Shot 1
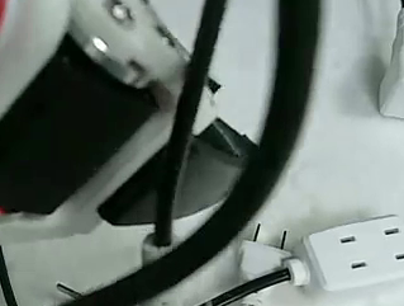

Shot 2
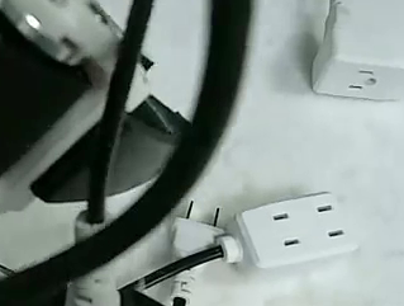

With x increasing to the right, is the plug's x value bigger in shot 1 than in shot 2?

yes

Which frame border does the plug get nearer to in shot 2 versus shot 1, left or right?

left

